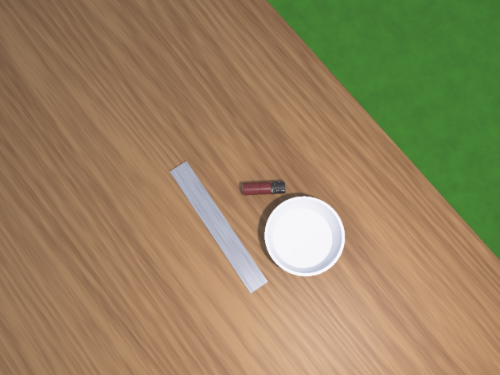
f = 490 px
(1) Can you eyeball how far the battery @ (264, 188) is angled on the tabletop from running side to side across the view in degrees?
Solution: 3
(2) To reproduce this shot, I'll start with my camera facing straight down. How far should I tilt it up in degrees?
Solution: 13
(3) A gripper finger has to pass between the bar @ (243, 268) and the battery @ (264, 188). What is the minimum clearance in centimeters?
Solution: 5
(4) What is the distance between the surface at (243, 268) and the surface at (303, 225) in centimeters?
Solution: 12
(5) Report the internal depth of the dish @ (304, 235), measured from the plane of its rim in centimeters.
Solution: 3
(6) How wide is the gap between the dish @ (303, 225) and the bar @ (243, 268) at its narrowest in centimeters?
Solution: 3
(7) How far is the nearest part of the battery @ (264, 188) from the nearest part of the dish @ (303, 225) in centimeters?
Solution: 2
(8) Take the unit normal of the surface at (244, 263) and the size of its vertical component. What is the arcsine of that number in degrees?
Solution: 90
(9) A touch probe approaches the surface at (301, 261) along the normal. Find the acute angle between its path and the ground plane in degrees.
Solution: 90
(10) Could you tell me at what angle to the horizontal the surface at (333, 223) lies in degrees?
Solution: 70
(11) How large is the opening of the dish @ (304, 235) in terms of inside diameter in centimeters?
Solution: 12
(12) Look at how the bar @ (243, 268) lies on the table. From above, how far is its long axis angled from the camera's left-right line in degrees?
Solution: 56
